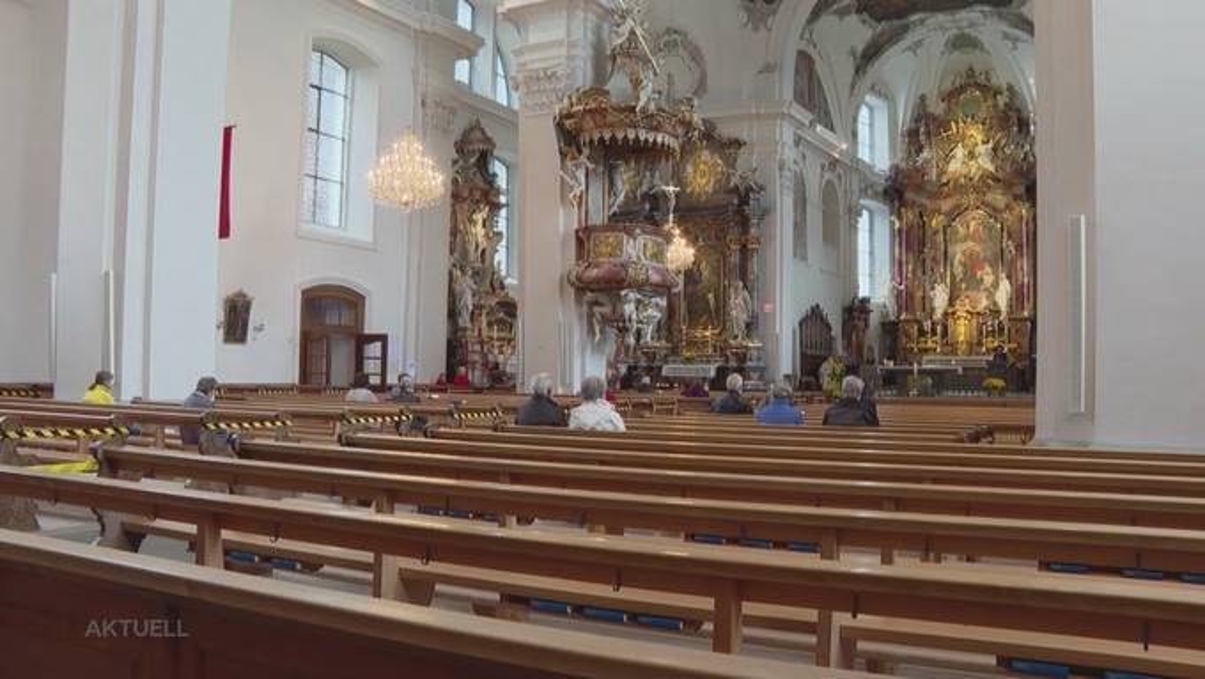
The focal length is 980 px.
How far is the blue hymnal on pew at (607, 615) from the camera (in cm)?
292.8
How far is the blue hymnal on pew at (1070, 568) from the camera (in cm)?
344.8
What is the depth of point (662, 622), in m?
2.915
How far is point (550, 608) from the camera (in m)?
3.211
